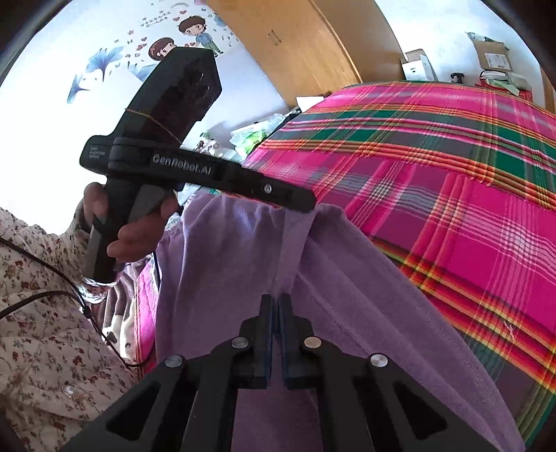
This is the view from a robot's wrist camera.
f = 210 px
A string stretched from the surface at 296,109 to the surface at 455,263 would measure 43.0 inches.
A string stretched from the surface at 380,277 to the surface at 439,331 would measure 2.1 inches.
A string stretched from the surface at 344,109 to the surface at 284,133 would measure 5.5 inches.
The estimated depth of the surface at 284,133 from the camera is 16.4 inches.
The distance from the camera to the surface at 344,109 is 13.7 inches.
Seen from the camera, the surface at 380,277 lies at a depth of 5.0 inches.
